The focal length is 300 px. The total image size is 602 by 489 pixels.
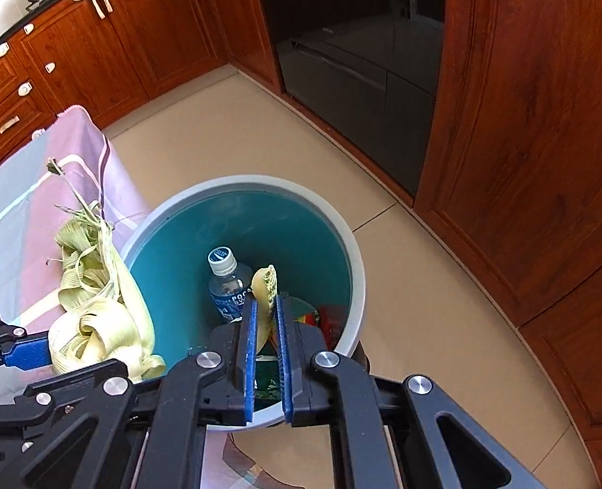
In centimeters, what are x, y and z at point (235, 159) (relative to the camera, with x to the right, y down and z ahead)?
(-21.7, -28.5, 95.4)

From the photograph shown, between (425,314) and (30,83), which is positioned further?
(30,83)

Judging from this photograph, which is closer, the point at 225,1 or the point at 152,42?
the point at 225,1

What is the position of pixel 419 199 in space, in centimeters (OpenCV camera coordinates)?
(26.3, -9.4, 61.7)

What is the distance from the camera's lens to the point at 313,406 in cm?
6.9

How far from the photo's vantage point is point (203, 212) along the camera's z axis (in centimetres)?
30.7

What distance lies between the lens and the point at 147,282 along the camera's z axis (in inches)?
11.32

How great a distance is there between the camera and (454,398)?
51.5cm

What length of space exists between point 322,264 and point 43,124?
1.36 metres

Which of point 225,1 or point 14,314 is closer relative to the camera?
point 14,314

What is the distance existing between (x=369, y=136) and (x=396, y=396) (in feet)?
2.23

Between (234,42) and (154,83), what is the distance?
16.17 inches

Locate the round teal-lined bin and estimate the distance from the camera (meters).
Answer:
[346, 250], 0.236 meters

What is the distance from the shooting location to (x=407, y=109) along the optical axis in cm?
49.4

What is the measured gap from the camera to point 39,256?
0.675 ft

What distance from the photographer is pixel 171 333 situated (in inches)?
12.70

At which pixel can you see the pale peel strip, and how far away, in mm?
(265, 289), 115 mm

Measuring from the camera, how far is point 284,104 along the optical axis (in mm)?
1074

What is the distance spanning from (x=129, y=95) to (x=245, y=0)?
0.70m
